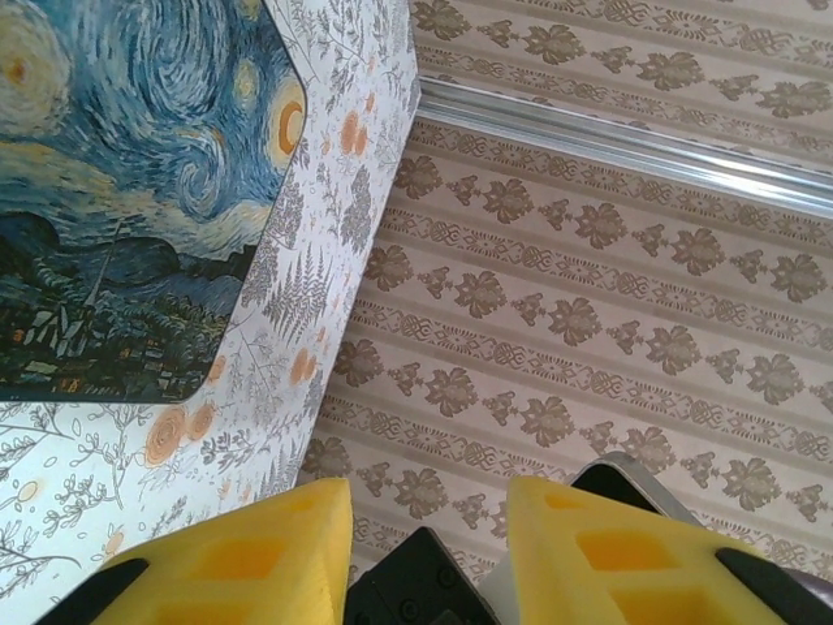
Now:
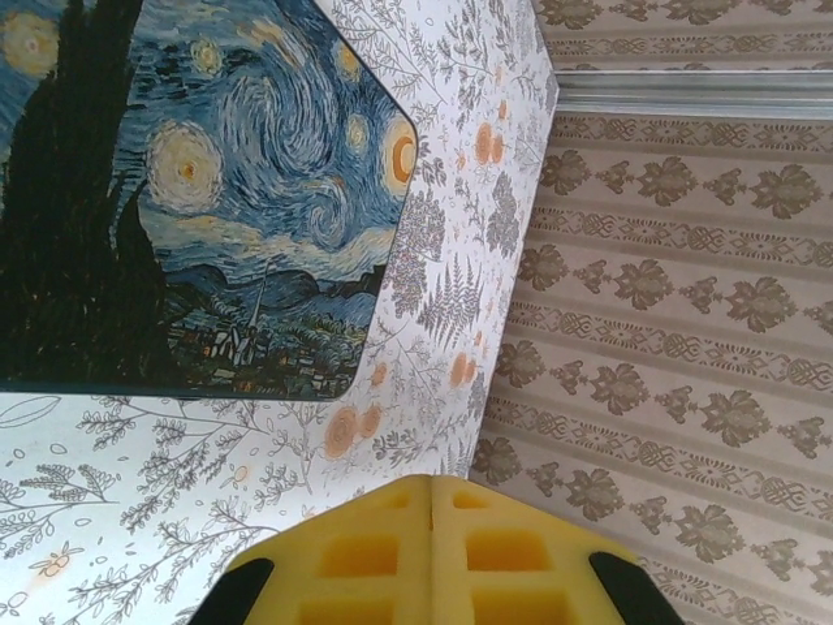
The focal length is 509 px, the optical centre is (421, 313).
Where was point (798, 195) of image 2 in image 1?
[610, 230]
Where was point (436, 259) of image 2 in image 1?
[289, 247]
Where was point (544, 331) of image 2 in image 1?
[385, 331]
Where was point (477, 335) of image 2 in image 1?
[320, 331]
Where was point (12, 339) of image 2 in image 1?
out of view
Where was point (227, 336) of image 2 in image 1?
[51, 317]
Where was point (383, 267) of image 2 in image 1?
[253, 248]
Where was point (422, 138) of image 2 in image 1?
hidden
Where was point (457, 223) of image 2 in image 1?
[314, 211]
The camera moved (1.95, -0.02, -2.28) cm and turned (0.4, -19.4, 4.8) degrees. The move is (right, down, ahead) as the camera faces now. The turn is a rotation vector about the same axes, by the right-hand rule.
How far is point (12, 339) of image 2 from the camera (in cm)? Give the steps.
In image 1: out of view, so can't triangulate
Depth: about 10.4 cm
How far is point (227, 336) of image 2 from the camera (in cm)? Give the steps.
In image 1: (51, 317)
Lens distortion: small
Without the rotation = (51, 317) rotated by (-0.4, 19.4, -4.8) degrees = (270, 339)
Disparity in x = 270 - 227 = 43 px
Pixels from centre = 270 - 421 = -151 px
Depth = (focal length * move right - pixels from centre * move ahead) / disparity = (509 * 1.95 - (-151) * (-2.28)) / 43 = (992.55 - 344.28) / 43 = 648.27 / 43 = 15.1 cm
